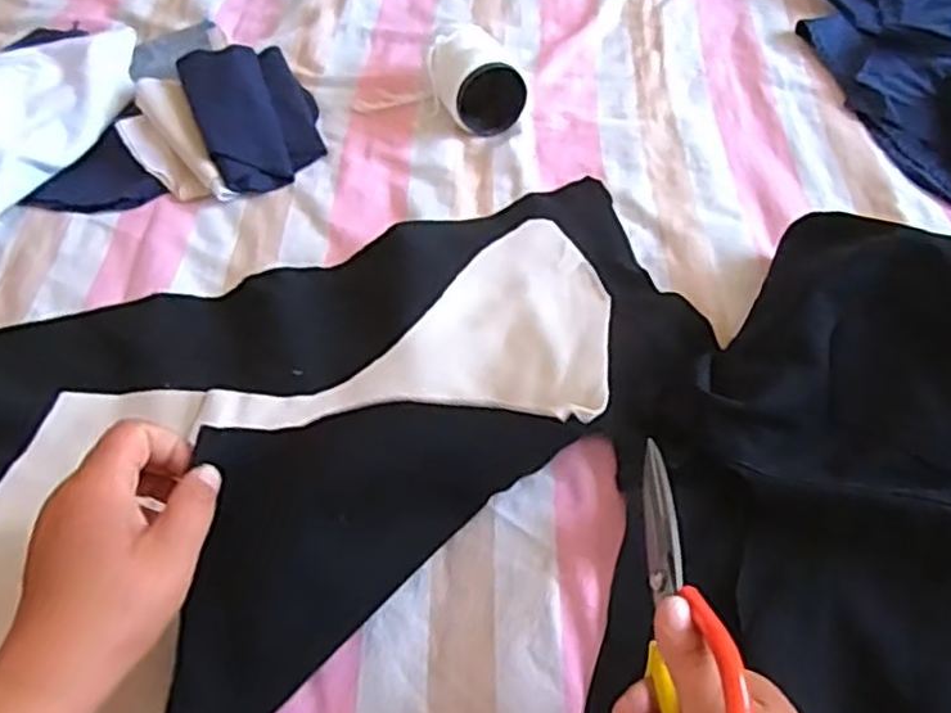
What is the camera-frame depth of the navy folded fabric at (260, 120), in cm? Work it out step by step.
Opposite edges: (228, 46), (284, 186)
Physical span parallel to the image plane ≈ 12.4 cm
Span in the image = √((284 - 228)² + (186 - 46)²) = 151 px
Focal length ≈ 800 px
Distance = focal length · physical span / span in the image = 800 · 12.4 / 151 = 65.7 cm
